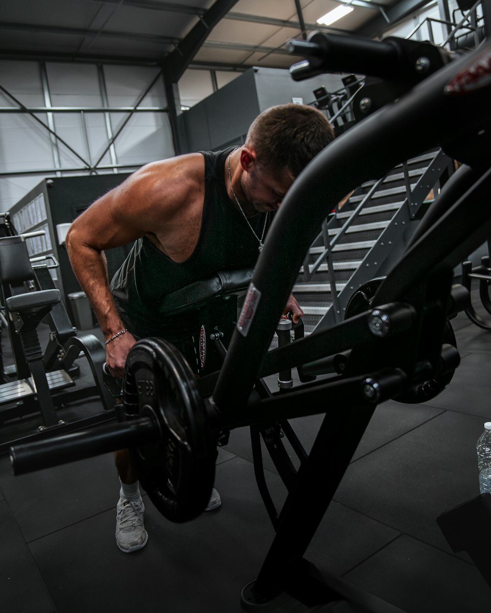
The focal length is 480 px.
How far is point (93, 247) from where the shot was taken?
150cm

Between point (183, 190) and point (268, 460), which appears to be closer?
point (183, 190)

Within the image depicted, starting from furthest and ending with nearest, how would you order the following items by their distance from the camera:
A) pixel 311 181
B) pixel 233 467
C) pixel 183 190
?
1. pixel 233 467
2. pixel 183 190
3. pixel 311 181

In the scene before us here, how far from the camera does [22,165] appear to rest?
9.57 m

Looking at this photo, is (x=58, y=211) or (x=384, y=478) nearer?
(x=384, y=478)

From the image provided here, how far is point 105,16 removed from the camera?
8969 millimetres

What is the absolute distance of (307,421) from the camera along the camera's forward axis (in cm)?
271

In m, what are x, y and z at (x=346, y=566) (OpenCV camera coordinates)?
(0.31, 0.79, 1.48)

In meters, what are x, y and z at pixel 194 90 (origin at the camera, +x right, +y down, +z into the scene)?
(-1.21, -5.13, 11.48)

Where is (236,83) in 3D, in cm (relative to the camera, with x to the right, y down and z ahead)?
(-16, -417, 903)

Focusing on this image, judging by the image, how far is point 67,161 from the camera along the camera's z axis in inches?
392

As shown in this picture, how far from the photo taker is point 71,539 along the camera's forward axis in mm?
1836

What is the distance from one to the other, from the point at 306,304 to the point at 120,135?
762 centimetres

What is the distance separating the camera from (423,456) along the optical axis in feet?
6.77

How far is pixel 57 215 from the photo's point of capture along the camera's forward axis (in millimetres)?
7480

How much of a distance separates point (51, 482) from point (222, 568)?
1.19 meters

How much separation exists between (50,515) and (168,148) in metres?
10.1

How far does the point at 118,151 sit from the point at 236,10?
3.68m

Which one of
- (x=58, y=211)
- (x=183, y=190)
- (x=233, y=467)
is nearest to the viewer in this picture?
(x=183, y=190)

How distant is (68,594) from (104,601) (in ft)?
0.47

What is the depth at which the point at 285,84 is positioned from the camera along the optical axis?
8938 mm

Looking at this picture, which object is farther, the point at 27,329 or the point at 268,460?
the point at 27,329

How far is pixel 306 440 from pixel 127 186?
5.28 ft
